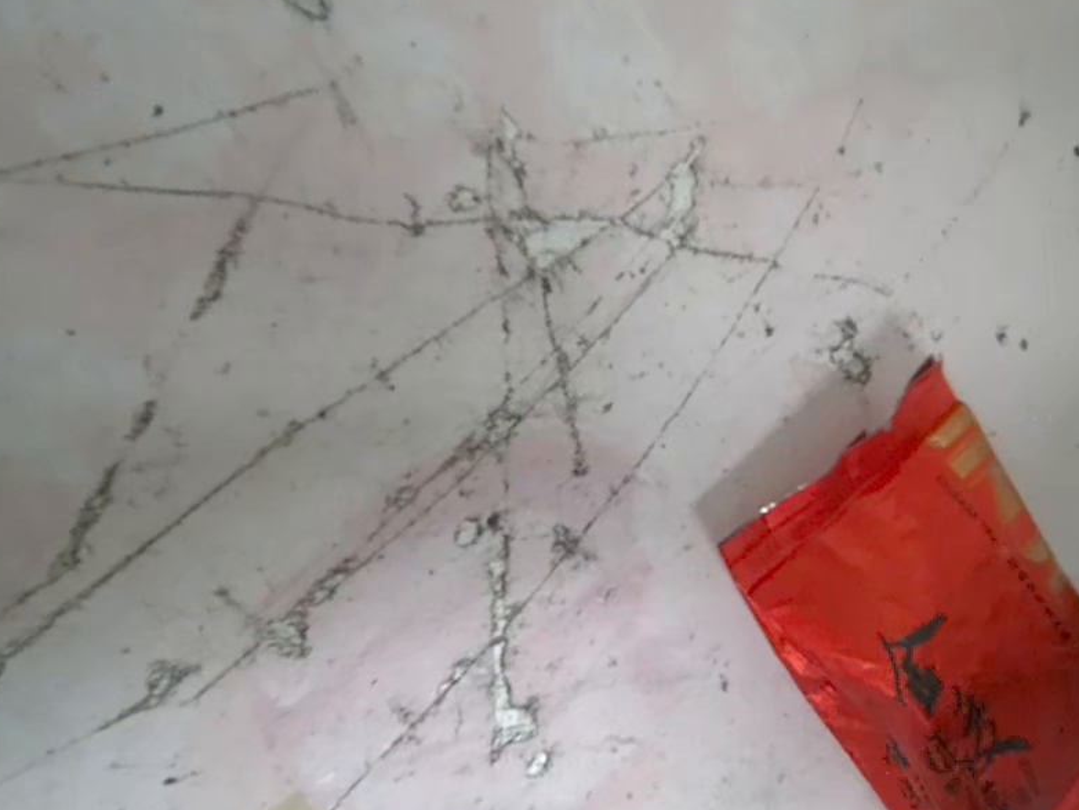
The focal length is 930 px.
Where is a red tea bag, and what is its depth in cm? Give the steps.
Pixel: (940, 640)
Edges: (833, 734), (1068, 583)
Apparent span = sqrt((1068 - 833)^2 + (734 - 583)^2) = 279 px
Real span ≈ 5.0 cm
Distance = focal length * real span / apparent span = 930 * 5.0 / 279 = 16.7 cm
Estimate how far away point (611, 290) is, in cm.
16.0
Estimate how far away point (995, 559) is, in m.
0.168
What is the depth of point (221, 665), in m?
0.139
